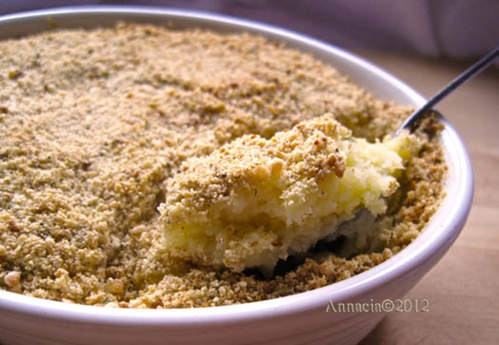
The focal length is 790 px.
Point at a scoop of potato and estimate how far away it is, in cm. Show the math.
Location: (277, 194)
Edges: (164, 232), (413, 149)
Apparent span = √((413 − 164)² + (232 − 149)²) = 262 px
True span ≈ 9.0 cm
Distance = focal length × true span ÷ apparent span = 790 × 9.0 ÷ 262 = 27.1 cm
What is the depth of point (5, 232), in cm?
26.3
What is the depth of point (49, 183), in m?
0.283
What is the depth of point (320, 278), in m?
0.259
